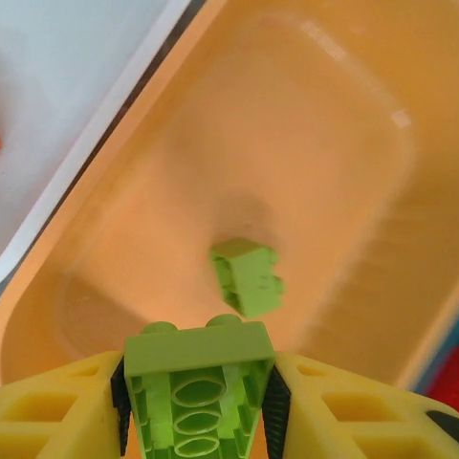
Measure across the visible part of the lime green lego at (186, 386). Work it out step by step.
True size ~ 3.1 cm
Endpoints: (127, 386), (265, 386)
Size in pixels = 265 - 127 = 138 px
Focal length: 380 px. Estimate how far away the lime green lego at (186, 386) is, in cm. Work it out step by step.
Depth = focal length * true size / size in pixels = 380 * 3.1 / 138 = 8.5 cm
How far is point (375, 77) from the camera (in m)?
0.20
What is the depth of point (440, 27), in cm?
16.2
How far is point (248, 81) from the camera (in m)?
0.20
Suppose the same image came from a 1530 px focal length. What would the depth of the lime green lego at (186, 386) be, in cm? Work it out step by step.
Depth = focal length * true size / size in pixels = 1530 * 3.1 / 138 = 34.4 cm
